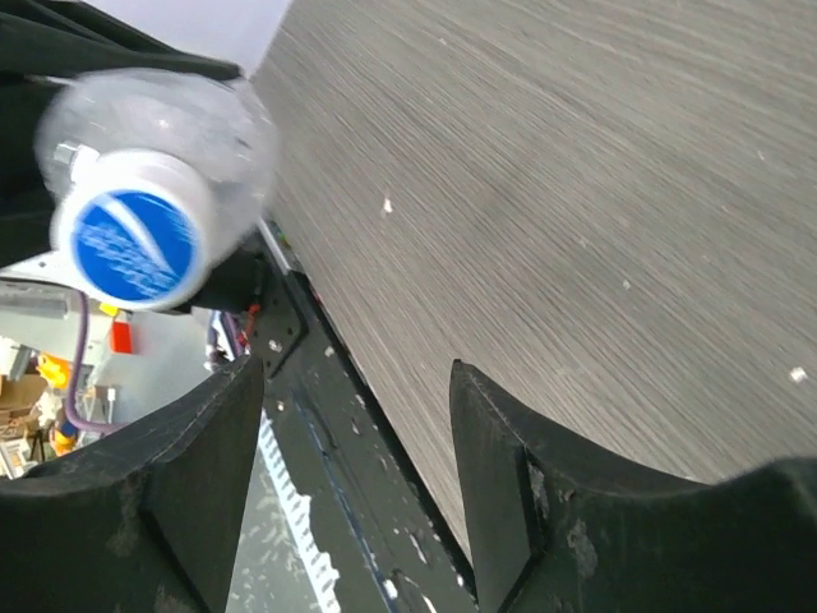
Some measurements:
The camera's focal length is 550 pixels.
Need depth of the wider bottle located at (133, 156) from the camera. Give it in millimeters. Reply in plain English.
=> It's 115 millimeters away.
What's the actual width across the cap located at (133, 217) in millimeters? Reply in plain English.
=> 30 millimeters, roughly.
